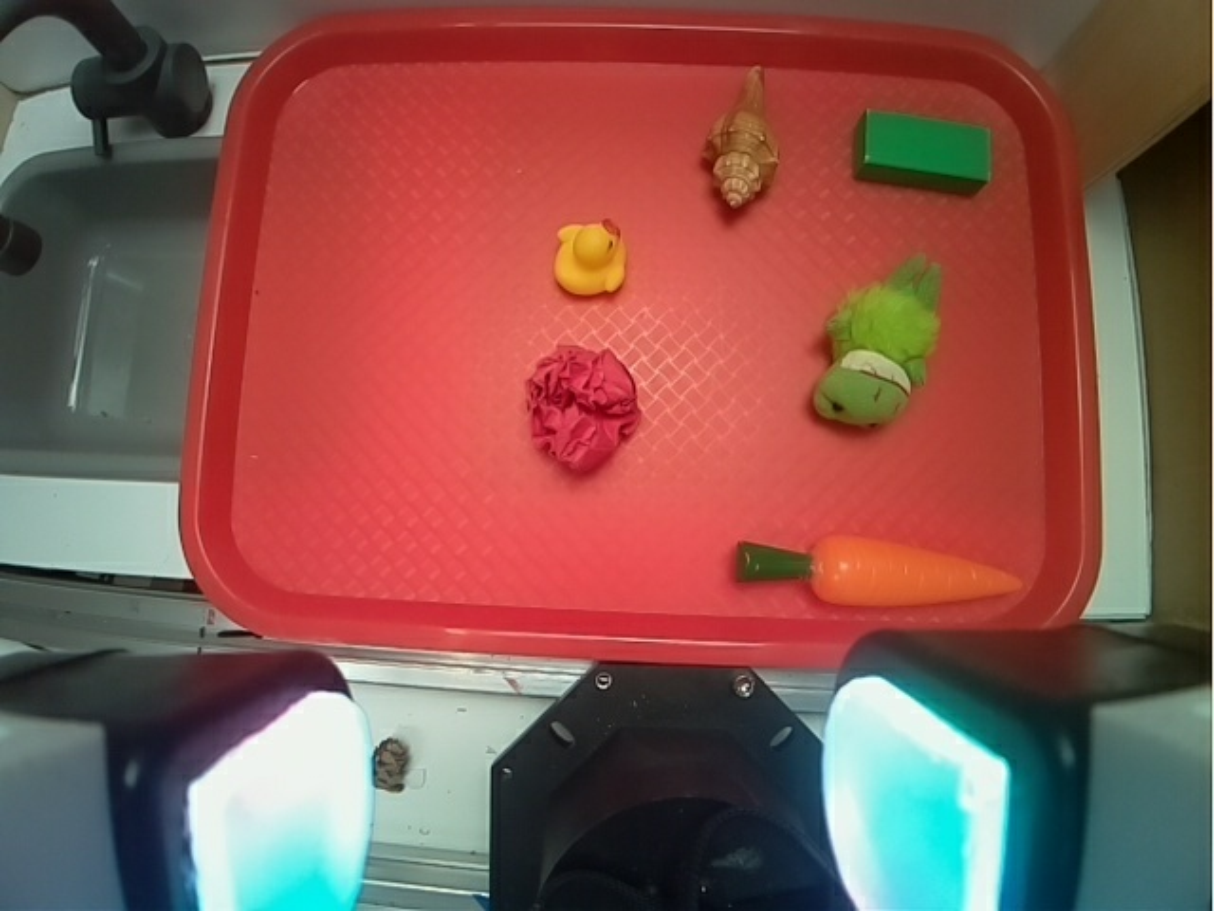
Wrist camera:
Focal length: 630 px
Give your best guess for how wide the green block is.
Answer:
34 mm wide.
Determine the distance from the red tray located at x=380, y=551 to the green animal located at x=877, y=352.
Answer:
That's roughly 231 mm.
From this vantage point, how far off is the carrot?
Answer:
Around 256 mm.
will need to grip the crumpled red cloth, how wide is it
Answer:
I'd say 50 mm.
